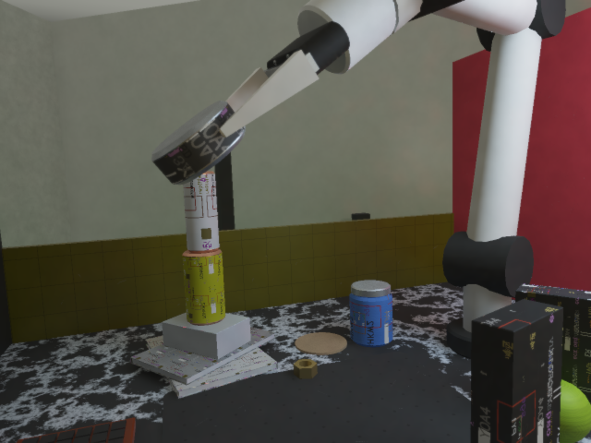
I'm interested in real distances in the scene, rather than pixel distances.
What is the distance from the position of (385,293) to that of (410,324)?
0.158m

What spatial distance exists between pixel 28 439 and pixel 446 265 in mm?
637

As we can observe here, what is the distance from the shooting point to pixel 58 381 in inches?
25.97

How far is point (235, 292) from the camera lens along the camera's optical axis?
3.190 feet

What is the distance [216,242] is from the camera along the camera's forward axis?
0.700 m

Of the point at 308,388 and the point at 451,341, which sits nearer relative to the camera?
the point at 308,388

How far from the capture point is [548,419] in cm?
37.3

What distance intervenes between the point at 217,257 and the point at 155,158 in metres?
0.363

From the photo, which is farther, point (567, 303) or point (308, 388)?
point (308, 388)

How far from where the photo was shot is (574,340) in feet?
1.602

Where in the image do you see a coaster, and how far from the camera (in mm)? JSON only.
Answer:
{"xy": [320, 343], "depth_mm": 758}

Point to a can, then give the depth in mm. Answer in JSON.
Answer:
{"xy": [197, 145], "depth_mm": 339}

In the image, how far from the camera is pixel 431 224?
3.727ft

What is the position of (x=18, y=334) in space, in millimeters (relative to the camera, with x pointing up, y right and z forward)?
(-226, -554, 834)

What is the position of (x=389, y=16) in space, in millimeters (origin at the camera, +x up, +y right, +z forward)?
(195, 89, 396)

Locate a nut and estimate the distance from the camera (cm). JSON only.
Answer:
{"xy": [305, 368], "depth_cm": 63.2}

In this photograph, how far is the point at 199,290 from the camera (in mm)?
687

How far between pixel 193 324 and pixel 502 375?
1.641 feet

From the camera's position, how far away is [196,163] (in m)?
0.345
